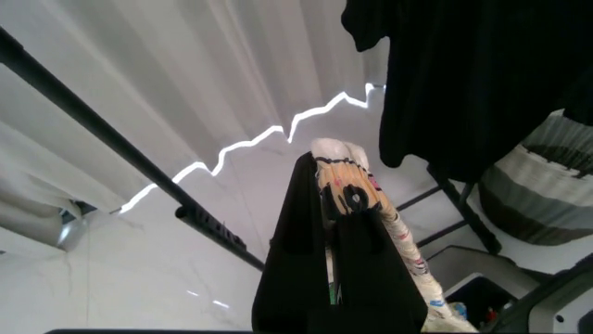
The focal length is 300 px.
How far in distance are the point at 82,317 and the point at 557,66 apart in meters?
1.732

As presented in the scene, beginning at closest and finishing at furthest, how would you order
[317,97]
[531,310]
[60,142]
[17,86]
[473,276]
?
1. [531,310]
2. [473,276]
3. [17,86]
4. [60,142]
5. [317,97]

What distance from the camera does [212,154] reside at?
4.944 feet

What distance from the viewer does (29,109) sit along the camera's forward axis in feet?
3.279

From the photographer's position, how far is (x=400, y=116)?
0.728 m

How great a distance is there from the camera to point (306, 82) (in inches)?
55.19

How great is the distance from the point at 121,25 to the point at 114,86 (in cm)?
22.7

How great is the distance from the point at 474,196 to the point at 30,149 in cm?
166.0

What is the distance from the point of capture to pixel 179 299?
122.4 centimetres

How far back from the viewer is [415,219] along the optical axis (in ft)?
3.890

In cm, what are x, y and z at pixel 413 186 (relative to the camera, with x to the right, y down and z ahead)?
(49.5, 7.5, 125.9)

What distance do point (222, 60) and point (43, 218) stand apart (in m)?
1.120

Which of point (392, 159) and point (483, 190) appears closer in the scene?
point (392, 159)

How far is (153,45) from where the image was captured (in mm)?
1014

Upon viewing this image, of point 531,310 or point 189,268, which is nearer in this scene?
point 531,310

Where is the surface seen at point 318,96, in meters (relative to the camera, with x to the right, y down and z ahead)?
(0.114, -0.360, 1.492)

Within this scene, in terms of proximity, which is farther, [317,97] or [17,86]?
[317,97]

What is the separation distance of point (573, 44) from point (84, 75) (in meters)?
1.239

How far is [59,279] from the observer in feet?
4.536

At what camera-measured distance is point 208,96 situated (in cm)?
126.7

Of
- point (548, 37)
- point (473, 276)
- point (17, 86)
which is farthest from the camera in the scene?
point (17, 86)

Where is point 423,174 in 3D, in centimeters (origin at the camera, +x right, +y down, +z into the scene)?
(54.4, 2.5, 127.3)

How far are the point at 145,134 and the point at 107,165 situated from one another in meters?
0.248
